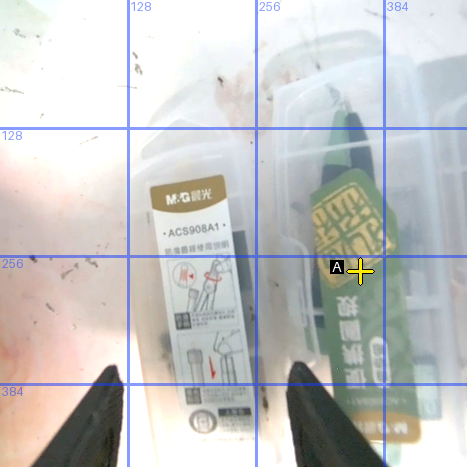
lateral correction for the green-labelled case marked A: 4.5 centimeters to the right.
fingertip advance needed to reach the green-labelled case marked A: 0.7 centimeters.
